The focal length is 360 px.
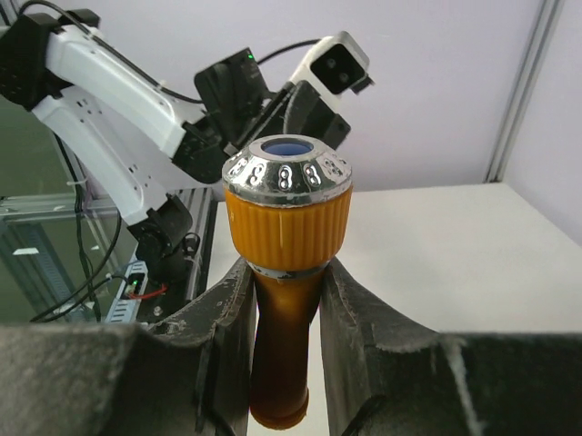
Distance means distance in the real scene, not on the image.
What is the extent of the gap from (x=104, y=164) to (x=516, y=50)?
2.785ft

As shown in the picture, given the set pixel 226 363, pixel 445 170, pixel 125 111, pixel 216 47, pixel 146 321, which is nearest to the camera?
pixel 226 363

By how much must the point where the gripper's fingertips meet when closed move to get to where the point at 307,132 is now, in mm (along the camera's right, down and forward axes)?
(15, -98, 187)

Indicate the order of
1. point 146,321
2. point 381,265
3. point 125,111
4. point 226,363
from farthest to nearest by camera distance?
point 381,265 > point 146,321 > point 125,111 > point 226,363

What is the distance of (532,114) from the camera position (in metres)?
0.79

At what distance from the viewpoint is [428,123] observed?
844 millimetres

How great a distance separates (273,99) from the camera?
0.33 m

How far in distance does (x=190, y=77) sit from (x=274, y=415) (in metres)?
0.74

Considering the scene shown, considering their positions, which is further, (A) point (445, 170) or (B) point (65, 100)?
(A) point (445, 170)

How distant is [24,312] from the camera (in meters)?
1.02

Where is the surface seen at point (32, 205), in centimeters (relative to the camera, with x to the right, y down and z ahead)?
(-62.5, -2.9, 84.0)

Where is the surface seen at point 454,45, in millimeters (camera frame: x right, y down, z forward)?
(341, -366, 748)

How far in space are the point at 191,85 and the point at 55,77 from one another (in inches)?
13.35

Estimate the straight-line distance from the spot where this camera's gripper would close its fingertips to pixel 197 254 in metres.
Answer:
0.55

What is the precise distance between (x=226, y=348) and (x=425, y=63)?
0.84 m

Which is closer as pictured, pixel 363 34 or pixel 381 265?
pixel 381 265

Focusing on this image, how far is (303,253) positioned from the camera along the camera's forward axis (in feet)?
0.32

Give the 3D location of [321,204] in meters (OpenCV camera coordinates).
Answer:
(0.007, -0.003, 0.092)

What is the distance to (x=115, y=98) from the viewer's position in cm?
42.3

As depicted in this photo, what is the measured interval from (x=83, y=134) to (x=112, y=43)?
32.8 cm

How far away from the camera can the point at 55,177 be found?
845 millimetres

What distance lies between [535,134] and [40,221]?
116.0 cm

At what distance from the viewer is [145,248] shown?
0.54 m

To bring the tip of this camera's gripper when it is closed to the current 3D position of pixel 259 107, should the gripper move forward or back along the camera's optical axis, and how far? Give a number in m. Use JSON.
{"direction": "forward", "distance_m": 0.238}

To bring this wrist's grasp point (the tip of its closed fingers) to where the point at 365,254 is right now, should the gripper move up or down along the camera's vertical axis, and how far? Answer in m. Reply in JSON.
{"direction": "down", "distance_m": 0.052}

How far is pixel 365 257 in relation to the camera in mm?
658
